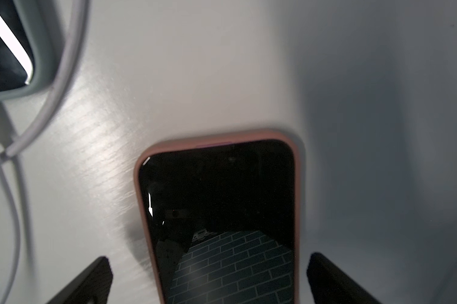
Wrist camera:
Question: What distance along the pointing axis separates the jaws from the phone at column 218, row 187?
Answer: about 16 millimeters

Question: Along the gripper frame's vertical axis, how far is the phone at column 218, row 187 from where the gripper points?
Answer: 28 millimeters up

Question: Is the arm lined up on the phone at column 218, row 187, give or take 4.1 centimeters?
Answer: yes

